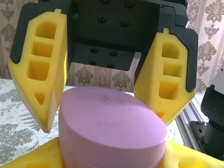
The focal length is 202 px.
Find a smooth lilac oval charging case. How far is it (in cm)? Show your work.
Pixel: (112, 126)
Edge pixels: (59, 138), (164, 150)
Apparent size = sqrt((164 - 59)^2 + (150 - 138)^2) = 106 px
Actual size ≈ 3.7 cm
Distance from the camera = focal length * actual size / apparent size = 202 * 3.7 / 106 = 7.1 cm
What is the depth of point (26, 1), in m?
0.685
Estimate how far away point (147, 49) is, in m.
0.139
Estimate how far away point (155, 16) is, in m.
0.134
